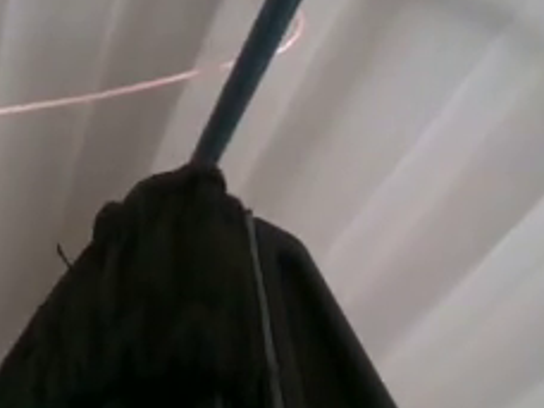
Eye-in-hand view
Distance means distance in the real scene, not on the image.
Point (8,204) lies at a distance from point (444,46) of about 585 mm.
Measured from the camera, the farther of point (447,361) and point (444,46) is point (447,361).
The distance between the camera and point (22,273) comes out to 1136 mm.
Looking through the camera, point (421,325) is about 1007 mm away.
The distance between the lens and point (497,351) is 1022 mm.
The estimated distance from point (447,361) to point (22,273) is 618 mm.
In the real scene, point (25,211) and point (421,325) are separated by 543 mm, point to point.
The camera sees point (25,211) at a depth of 1036 mm.
